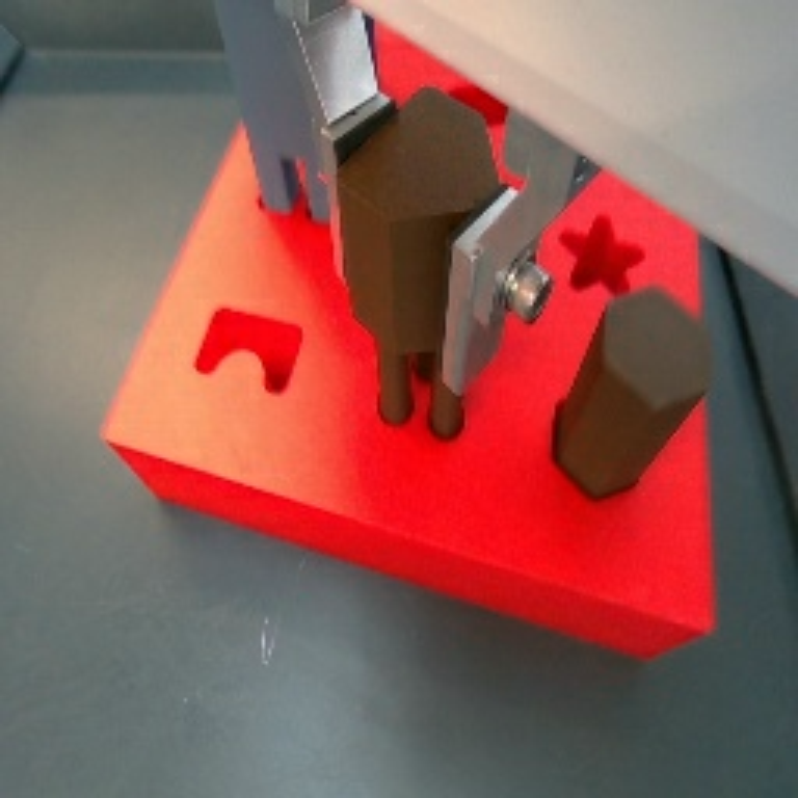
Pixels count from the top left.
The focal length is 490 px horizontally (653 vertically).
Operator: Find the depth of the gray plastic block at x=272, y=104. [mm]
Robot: 195
